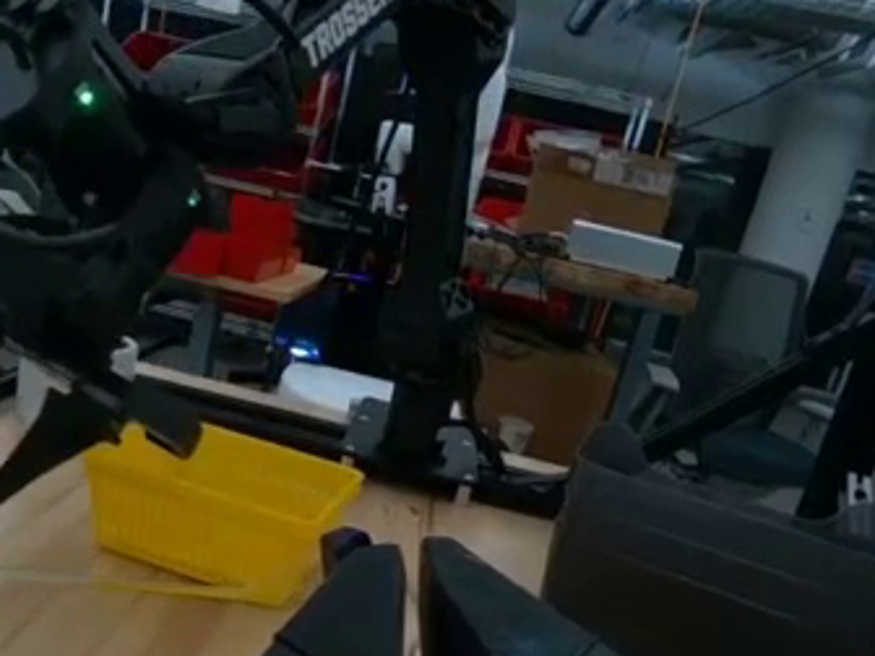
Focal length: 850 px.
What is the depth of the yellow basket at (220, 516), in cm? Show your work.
Actual span ≈ 14.1 cm
Edge pixels: (90, 481), (315, 545)
Span in pixels = sqrt((315 - 90)^2 + (545 - 481)^2) = 234 px
Distance = focal length * actual span / span in pixels = 850 * 14.1 / 234 = 51.2 cm
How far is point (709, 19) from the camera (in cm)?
426.5
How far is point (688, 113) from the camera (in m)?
4.389
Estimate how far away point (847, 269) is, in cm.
431.3
